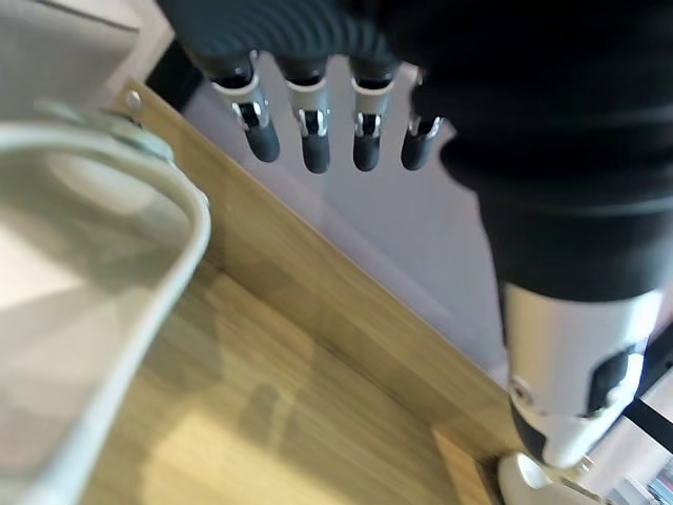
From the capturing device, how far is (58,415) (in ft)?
0.43

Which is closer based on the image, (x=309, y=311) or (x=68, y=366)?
(x=68, y=366)

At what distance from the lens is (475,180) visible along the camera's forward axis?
0.07 metres

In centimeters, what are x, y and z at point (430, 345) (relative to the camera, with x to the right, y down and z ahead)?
(11.4, 9.6, 42.7)

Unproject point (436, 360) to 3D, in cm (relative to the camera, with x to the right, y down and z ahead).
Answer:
(12.4, 11.7, 43.6)

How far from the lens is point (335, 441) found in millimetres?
329

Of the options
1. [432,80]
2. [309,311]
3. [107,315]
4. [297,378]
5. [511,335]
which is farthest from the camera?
[309,311]

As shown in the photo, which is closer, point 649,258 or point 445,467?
point 649,258

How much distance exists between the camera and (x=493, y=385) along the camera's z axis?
455mm

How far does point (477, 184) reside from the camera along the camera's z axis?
6.7 centimetres

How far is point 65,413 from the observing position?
0.13 metres

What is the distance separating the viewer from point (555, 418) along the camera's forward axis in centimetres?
10.4

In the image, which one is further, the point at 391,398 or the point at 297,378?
the point at 391,398

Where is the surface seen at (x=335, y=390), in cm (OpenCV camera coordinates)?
(-0.8, 13.9, 38.4)

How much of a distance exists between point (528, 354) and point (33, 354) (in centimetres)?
19.6

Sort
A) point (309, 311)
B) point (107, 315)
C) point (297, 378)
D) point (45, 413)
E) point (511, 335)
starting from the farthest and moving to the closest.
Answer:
point (309, 311) → point (297, 378) → point (107, 315) → point (45, 413) → point (511, 335)

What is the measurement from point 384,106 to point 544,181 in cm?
10.9

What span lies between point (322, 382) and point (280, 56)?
1.099 feet

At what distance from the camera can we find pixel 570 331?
8.0 centimetres

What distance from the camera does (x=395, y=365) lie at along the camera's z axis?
17.24 inches

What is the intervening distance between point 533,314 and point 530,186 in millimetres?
38

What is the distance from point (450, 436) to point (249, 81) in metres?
0.52

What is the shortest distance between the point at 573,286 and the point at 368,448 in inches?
13.41
